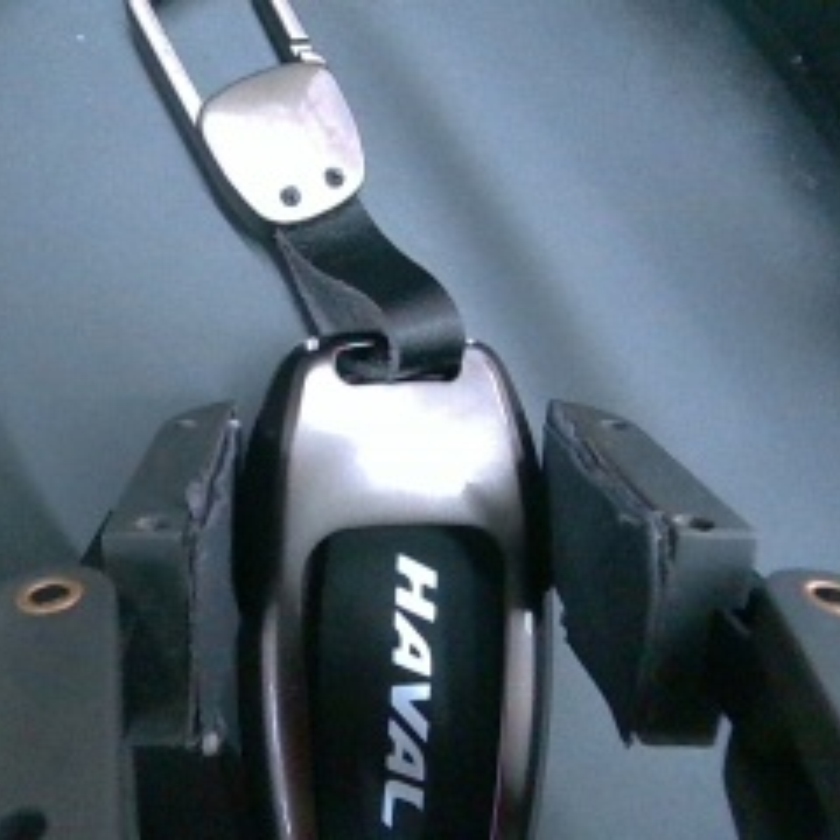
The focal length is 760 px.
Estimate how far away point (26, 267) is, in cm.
10.8
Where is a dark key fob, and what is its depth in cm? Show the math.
Location: (386, 516)
Edges: (239, 593), (540, 587)
Apparent span = sqrt((540 - 239)^2 + (593 - 587)^2) = 301 px
Physical span: about 3.3 cm
Depth = focal length * physical span / apparent span = 760 * 3.3 / 301 = 8.3 cm
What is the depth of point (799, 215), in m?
0.12
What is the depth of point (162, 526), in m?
0.07
